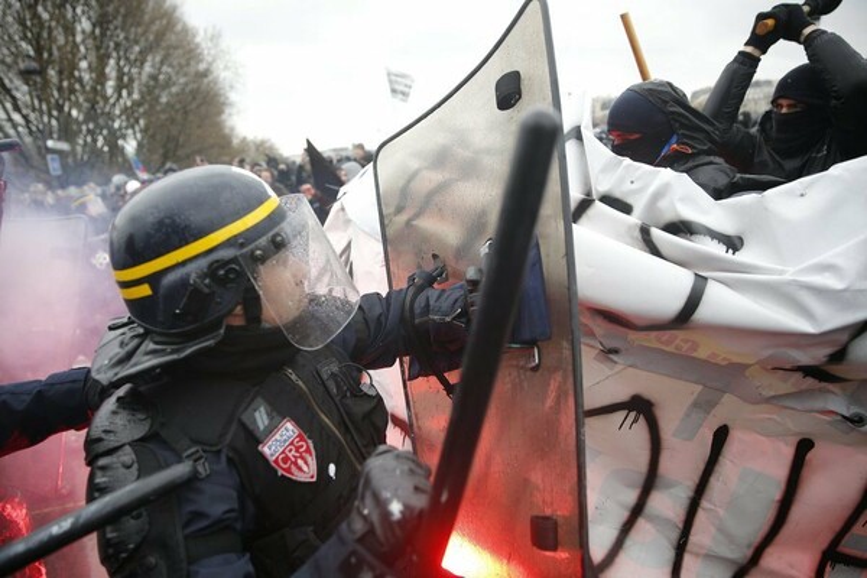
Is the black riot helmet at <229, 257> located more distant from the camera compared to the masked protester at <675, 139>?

no

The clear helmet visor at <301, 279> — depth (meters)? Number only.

1.132

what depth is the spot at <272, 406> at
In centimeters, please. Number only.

103.2

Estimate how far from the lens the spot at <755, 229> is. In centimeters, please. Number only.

125.1

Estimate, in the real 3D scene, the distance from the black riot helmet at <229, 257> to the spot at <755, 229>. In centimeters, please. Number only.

86.6

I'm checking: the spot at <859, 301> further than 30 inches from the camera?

yes

